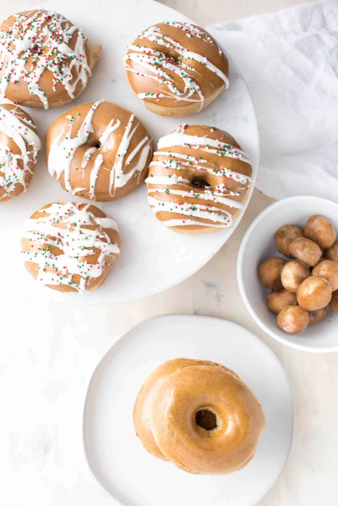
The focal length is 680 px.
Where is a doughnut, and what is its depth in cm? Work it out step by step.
Location: (198, 417)
Edges: (140, 391), (258, 442)
Size in the image = √((258 − 140)² + (442 − 391)²) = 129 px
Physical size ≈ 9.1 cm
Depth = focal length × physical size ÷ size in the image = 680 × 9.1 ÷ 129 = 48.0 cm
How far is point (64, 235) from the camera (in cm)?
53.7
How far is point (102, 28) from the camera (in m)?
0.560
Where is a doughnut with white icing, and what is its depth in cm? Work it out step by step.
Location: (198, 179)
Edges: (184, 233), (211, 127)
Size in the image = √((211 − 184)² + (233 − 127)²) = 109 px
Physical size ≈ 8.5 cm
Depth = focal length × physical size ÷ size in the image = 680 × 8.5 ÷ 109 = 53.0 cm
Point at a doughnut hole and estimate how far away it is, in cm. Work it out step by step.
Location: (294, 275)
Edges: (286, 289), (301, 262)
Size in the image = √((301 − 286)² + (289 − 262)²) = 31 px
Physical size ≈ 2.5 cm
Depth = focal length × physical size ÷ size in the image = 680 × 2.5 ÷ 31 = 54.8 cm
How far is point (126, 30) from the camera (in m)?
0.560
